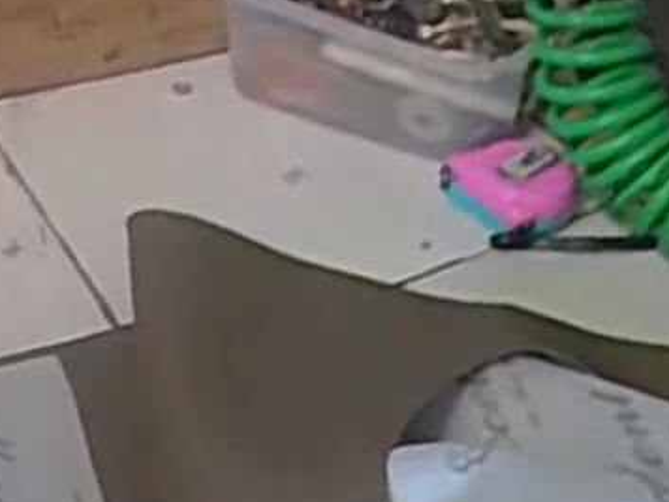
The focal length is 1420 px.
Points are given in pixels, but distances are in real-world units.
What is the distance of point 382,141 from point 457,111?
0.048 metres

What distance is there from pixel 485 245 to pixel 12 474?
0.942 ft

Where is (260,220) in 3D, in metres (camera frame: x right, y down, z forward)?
(-0.042, -0.017, 0.809)

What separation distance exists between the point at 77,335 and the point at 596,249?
0.932ft

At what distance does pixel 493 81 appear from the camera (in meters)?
0.815

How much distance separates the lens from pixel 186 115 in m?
0.891

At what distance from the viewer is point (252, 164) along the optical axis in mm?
840

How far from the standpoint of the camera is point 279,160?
83.9cm

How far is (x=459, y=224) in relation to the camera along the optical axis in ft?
2.608

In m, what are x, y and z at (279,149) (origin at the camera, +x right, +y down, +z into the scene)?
(-0.033, -0.060, 0.845)

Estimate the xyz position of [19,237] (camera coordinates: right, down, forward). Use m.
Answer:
(-0.176, -0.007, 0.786)

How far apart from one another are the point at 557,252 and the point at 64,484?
299 mm

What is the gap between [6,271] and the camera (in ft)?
2.520

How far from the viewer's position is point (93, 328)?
738 mm

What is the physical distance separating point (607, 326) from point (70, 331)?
0.276m

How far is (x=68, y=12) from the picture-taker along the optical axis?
2.871 feet

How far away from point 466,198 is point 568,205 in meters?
0.054

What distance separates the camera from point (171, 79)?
2.997 ft
